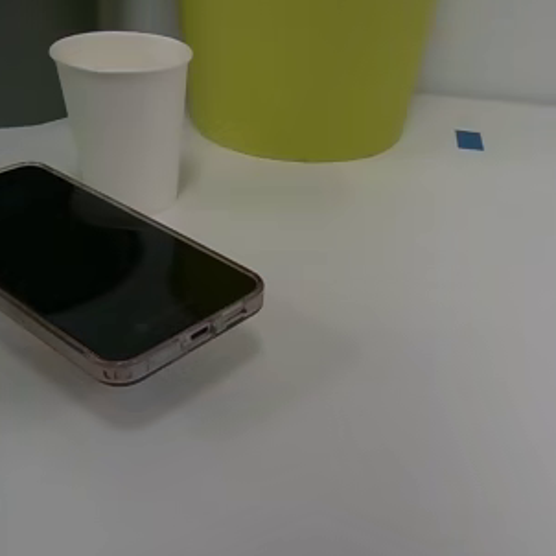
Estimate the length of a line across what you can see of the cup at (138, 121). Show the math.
True size ≈ 6.0 cm
Endpoints: (68, 118), (184, 124)
Size in pixels = √((184 - 68)² + (124 - 118)²) = 116 px
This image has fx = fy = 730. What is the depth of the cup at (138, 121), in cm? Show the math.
Depth = focal length · true size / size in pixels = 730 · 6.0 / 116 = 37.8 cm
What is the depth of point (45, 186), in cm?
34.0
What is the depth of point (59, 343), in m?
0.25
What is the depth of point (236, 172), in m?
0.46
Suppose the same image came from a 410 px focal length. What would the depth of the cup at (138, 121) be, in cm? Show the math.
Depth = focal length · true size / size in pixels = 410 · 6.0 / 116 = 21.2 cm
